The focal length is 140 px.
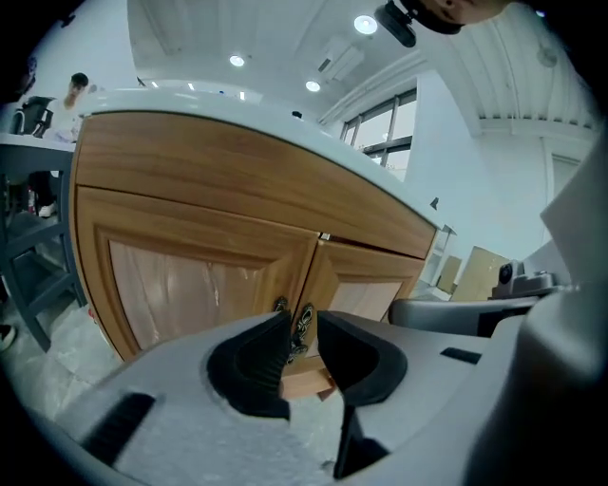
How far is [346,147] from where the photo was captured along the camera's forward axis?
12.6 cm

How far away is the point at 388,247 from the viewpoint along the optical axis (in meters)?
0.193

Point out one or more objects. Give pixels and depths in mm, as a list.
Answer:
- ornate handles [307, 318]: 171 mm

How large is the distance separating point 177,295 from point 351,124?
640.9 centimetres

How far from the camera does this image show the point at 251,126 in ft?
0.309

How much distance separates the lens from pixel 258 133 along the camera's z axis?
9.8 centimetres

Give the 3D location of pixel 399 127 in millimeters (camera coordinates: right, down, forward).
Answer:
(2398, -2862, 2650)

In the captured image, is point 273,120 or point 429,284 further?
point 429,284

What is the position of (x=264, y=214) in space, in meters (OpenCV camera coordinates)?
(-0.034, -0.024, 0.121)

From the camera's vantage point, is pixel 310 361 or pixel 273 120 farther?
pixel 310 361

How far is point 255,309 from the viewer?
0.489 ft

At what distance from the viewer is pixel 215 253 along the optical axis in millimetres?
118

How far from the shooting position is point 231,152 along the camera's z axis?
0.096 metres

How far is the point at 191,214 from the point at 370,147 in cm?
468.1

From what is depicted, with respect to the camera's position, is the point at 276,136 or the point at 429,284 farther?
the point at 429,284

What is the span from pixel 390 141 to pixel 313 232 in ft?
13.886

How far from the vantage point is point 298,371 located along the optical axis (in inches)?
8.78

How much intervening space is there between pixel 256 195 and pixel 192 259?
8.5 cm
